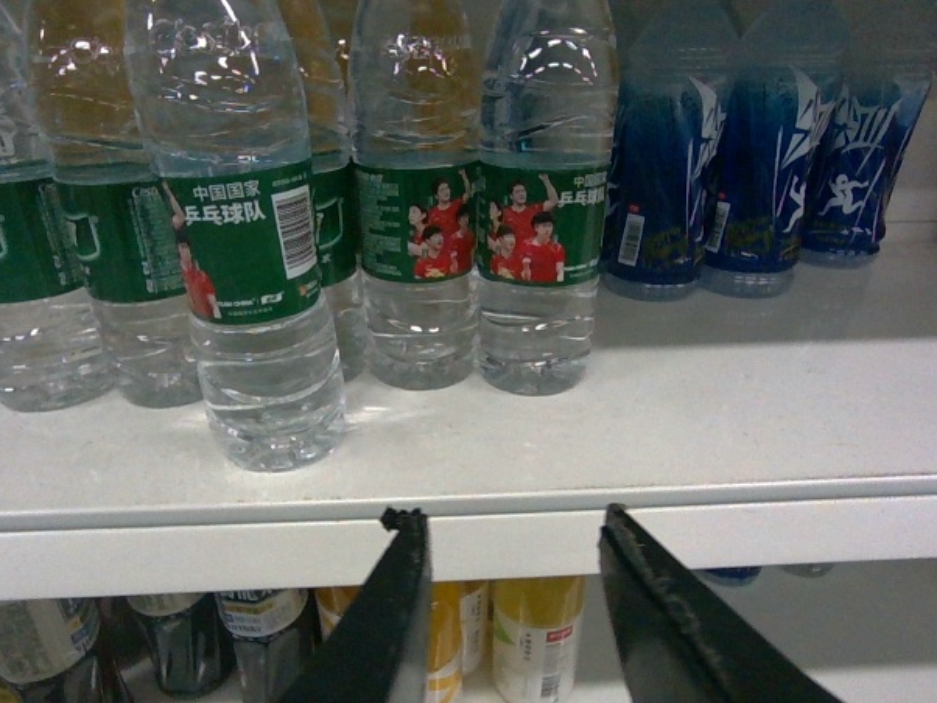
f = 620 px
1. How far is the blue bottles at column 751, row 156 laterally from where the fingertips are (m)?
0.186 m to the right
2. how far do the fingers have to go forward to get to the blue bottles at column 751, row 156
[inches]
14.6 in
